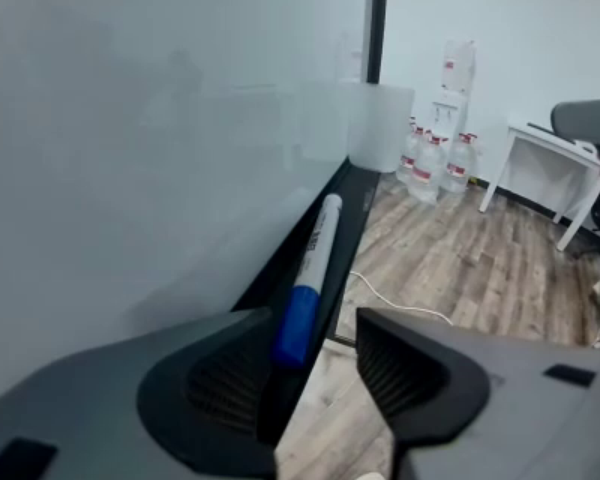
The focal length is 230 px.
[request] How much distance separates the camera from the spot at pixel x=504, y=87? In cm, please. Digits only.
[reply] 130.6
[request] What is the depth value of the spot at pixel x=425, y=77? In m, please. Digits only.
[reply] 1.787
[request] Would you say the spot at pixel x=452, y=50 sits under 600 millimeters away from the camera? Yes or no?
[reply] No
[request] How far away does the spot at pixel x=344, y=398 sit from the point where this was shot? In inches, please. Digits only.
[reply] 32.0
